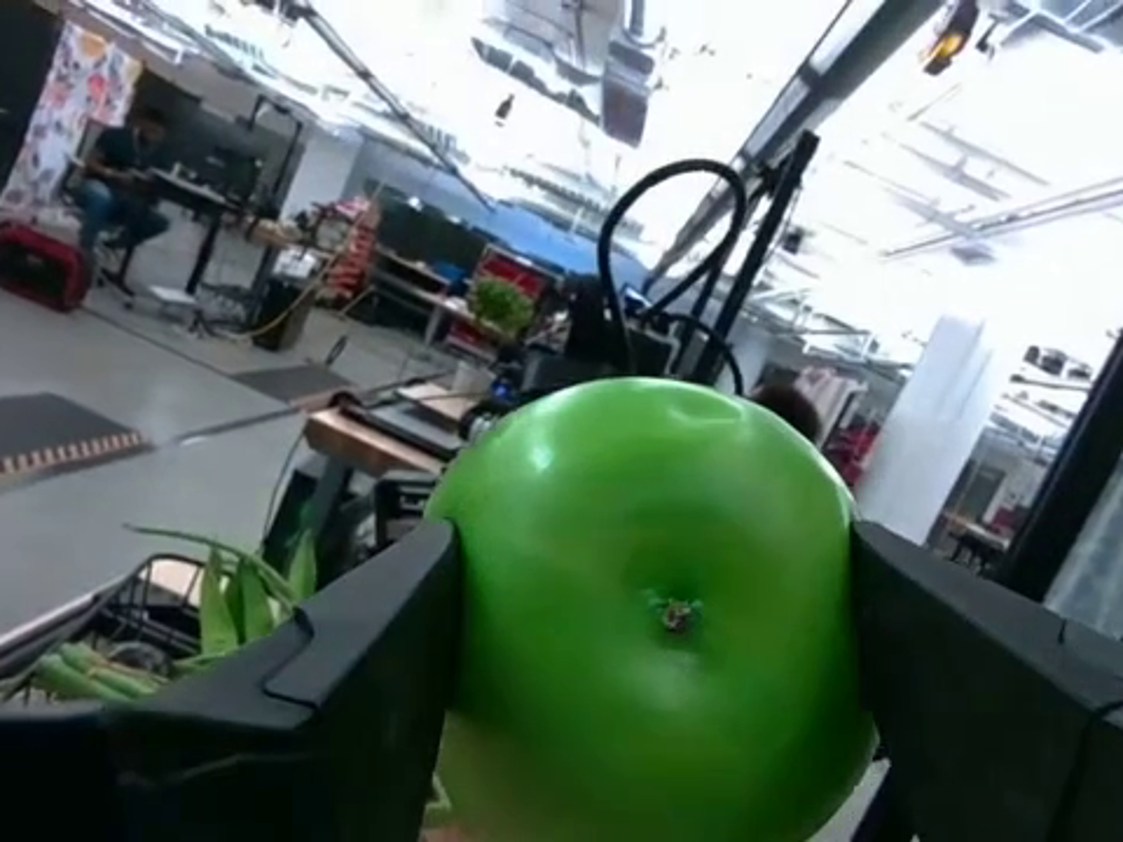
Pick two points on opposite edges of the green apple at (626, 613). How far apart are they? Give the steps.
True span ≈ 4.9 cm
Endpoints: (464, 621), (847, 604)
Span in pixels = √((847 - 464)² + (621 - 604)²) = 383 px
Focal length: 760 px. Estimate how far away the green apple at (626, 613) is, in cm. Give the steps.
Depth = focal length × true span / span in pixels = 760 × 4.9 / 383 = 9.7 cm
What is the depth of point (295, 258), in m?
5.533
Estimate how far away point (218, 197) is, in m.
5.177
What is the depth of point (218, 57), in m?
5.247
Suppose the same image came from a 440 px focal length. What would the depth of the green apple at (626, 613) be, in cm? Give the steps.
Depth = focal length × true span / span in pixels = 440 × 4.9 / 383 = 5.6 cm
